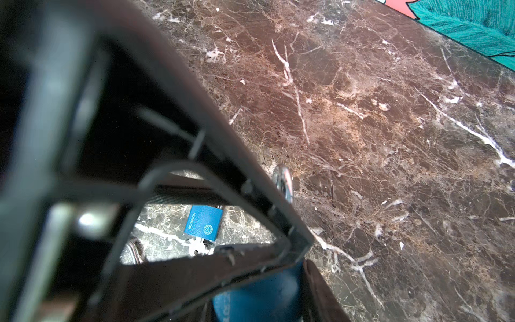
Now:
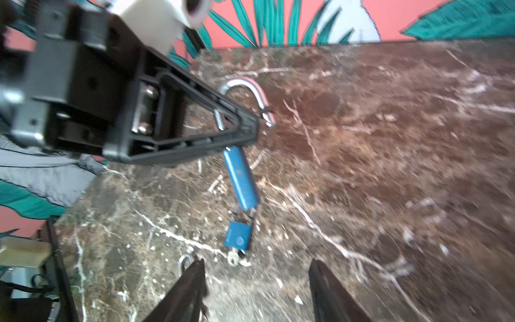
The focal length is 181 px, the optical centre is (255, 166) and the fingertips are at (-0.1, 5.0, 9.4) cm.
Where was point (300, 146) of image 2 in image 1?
[288, 115]
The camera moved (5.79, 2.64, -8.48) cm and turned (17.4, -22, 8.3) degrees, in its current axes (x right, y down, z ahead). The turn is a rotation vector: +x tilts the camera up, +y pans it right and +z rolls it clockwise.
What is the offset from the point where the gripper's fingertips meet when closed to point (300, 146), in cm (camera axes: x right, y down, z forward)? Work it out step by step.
Same point in image 1: (288, 115)
Lens distortion: small
Without the rotation = (288, 115) rotated by (-17.4, 22, -8.3) degrees = (361, 158)
Shift in x = 361 − 300 = 61 px
Pixels from centre = 361 − 255 = 106 px
Depth = (focal length × move right − pixels from centre × move ahead) ÷ shift = (181 × 5.79 − 106 × (-8.48)) ÷ 61 = (1047.99 − (-898.88)) ÷ 61 = 1946.87 ÷ 61 = 31.9 cm
Right of the camera ≈ 7.9 cm
Down from the camera ≈ -3.3 cm
From the fingertips = (right, down, depth) − fingertips = (7.9, -3.3, 31.9) − (-0.1, 5.0, 9.4) = (8.0, -8.3, 22.5) cm
Is that point where the fingertips would close? no
